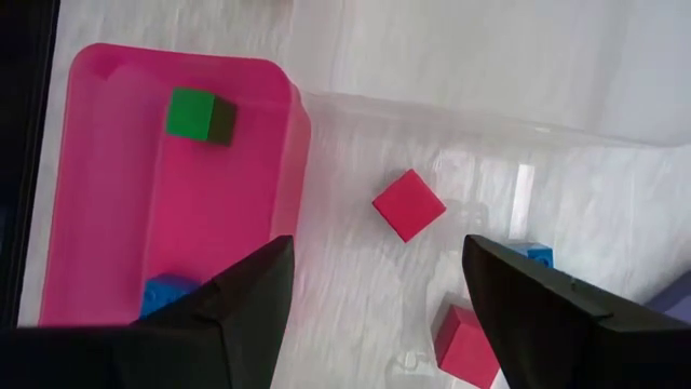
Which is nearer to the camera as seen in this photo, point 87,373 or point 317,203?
point 87,373

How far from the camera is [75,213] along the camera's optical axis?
0.204m

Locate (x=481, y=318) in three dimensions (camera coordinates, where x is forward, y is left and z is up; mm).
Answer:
(96, -37, -33)

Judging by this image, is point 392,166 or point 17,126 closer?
point 392,166

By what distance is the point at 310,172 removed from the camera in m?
0.239

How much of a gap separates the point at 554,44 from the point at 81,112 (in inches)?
11.00

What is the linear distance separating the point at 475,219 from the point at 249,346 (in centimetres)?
18.3

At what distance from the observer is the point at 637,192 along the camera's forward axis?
0.205 meters

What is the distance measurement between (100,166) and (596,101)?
0.303 metres

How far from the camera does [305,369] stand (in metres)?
0.243

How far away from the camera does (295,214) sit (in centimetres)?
22.7

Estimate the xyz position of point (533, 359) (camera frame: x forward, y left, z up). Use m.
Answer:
(0.075, -0.040, -0.035)

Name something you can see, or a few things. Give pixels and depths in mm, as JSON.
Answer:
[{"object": "small green block", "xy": [200, 112], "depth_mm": 218}, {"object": "small red block", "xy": [409, 203], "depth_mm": 199}, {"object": "red tray", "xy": [109, 217], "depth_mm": 228}]

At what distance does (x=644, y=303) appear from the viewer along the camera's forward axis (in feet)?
0.675

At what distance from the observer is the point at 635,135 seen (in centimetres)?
20.5

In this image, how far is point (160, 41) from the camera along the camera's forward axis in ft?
0.840

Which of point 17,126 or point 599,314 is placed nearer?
point 599,314

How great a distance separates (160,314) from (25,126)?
1.049 feet
